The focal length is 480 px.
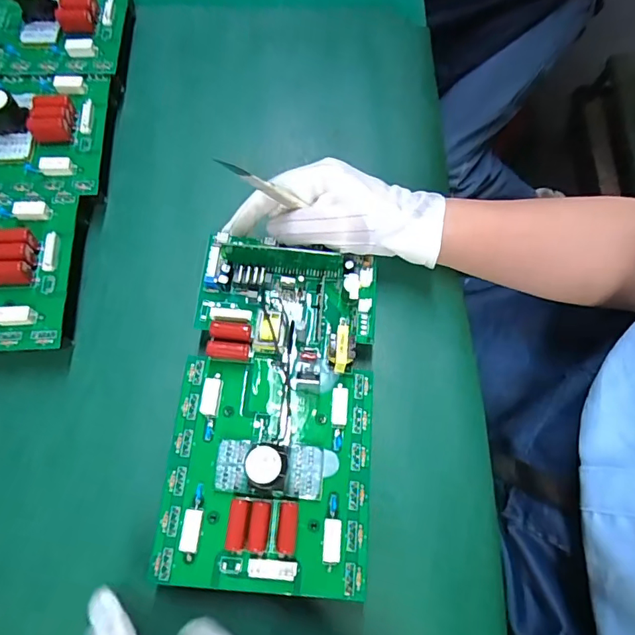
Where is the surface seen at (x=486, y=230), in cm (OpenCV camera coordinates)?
(12.5, -6.4, 35.6)

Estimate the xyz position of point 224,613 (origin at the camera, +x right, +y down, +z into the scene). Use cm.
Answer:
(-5.5, 17.5, 28.5)

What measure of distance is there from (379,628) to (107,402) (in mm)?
233

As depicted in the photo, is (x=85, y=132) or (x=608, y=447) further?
(x=85, y=132)

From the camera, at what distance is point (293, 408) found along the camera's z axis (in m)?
0.313

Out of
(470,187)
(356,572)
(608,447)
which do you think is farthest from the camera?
(470,187)

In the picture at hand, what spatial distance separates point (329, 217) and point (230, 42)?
10.00 inches

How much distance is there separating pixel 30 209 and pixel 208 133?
15.4 cm

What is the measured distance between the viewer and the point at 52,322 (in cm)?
32.6

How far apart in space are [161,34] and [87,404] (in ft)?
1.178

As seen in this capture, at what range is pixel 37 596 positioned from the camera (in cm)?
29.5

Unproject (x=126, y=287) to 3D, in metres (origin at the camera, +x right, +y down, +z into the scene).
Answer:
(-0.145, -0.023, 0.366)

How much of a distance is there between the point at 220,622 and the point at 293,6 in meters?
0.533

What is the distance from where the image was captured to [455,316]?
0.371 meters

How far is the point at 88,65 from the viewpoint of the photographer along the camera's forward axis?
1.321 ft

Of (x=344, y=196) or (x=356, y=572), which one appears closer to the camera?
(x=356, y=572)

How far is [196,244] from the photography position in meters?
0.374

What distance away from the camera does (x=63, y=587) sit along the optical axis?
0.973 feet

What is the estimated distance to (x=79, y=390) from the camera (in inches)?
13.50

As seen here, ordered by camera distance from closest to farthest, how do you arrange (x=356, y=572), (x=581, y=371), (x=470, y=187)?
1. (x=356, y=572)
2. (x=581, y=371)
3. (x=470, y=187)

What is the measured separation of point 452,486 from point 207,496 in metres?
0.163

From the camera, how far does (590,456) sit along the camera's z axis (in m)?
0.325

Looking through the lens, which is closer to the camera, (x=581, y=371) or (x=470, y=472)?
(x=470, y=472)
